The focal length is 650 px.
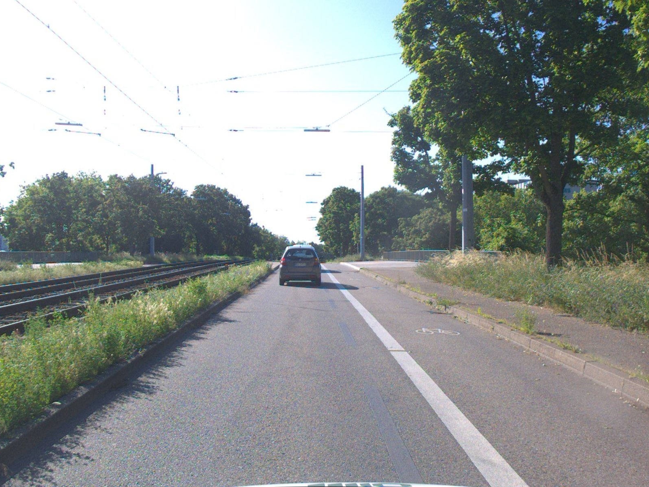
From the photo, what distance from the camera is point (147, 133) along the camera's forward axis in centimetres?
2746

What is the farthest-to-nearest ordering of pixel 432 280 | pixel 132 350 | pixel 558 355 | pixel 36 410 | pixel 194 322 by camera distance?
pixel 432 280 > pixel 194 322 > pixel 558 355 > pixel 132 350 > pixel 36 410

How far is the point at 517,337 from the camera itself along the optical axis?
433 inches

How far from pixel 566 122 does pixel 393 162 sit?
12.2 meters

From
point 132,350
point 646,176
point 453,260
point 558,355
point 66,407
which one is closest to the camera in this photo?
point 66,407

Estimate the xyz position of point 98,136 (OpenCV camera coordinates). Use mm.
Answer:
(-9474, -4286, 27437)

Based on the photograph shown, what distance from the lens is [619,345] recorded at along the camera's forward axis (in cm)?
916

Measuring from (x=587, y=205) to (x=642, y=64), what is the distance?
626 inches

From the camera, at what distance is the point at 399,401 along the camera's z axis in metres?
6.48

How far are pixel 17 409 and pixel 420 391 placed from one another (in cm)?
392

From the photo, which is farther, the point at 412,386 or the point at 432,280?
the point at 432,280

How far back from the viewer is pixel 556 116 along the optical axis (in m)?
17.4

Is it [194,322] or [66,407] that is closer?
[66,407]

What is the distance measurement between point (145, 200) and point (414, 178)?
47.0 m

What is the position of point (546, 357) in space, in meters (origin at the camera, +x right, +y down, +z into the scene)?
(3.18, 1.56, 9.37)

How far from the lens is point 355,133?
2746 cm

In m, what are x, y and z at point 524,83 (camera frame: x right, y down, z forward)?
(5.11, -3.89, 16.70)

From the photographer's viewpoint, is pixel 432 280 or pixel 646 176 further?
pixel 432 280

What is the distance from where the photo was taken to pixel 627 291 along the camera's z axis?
10.8 meters

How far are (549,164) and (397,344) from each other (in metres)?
9.81

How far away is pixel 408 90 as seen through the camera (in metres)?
18.1

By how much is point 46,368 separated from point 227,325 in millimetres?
6625

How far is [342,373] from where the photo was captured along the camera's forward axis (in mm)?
7965
